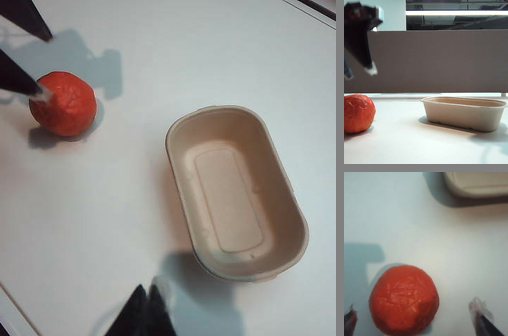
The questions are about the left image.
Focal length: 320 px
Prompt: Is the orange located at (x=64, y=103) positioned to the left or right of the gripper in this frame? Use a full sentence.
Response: The lateral correction needed for the orange located at (x=64, y=103) is to the left.

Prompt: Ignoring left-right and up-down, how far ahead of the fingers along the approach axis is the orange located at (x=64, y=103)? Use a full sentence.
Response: Along the tool axis, the orange located at (x=64, y=103) sits beyond the tool tip by 27.2 cm.

